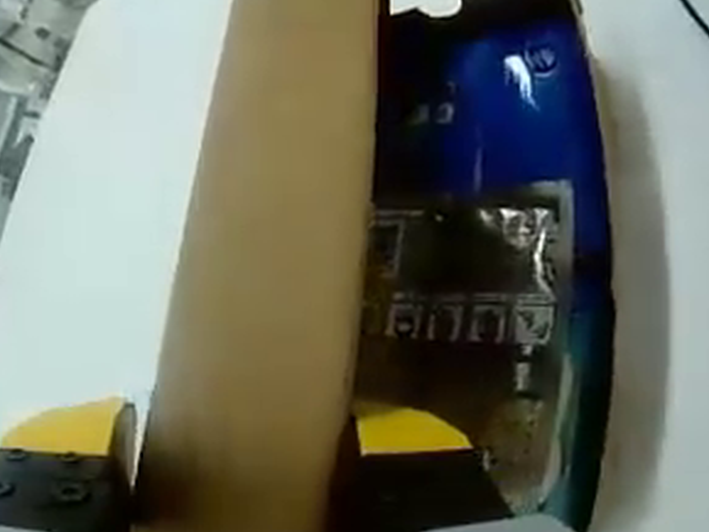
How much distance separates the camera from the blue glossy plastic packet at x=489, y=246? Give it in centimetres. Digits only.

24.8

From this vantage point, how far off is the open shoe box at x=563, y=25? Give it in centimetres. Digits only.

24.9

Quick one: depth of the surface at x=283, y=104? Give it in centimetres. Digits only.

11.9

